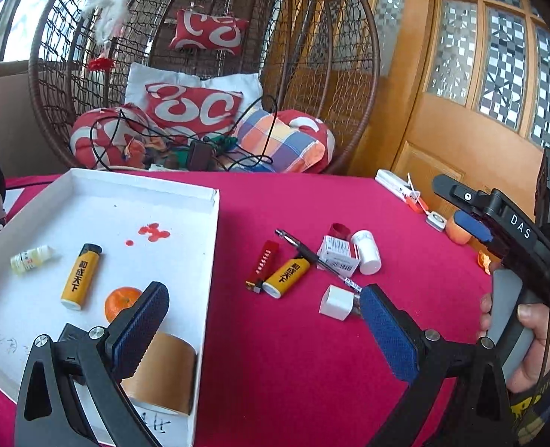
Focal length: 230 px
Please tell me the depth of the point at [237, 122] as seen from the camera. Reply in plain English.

Roughly 807 mm from the viewpoint.

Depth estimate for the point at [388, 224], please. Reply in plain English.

About 450 mm from the camera.

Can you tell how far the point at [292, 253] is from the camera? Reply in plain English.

That's 301 mm.

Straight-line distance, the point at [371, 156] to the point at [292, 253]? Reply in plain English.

Straight line: 628 mm.

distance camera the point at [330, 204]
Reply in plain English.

Approximately 454 mm.

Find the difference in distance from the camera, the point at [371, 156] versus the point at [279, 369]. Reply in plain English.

The point at [371, 156] sits 591 mm further back.

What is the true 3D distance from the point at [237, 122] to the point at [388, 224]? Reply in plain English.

650 mm

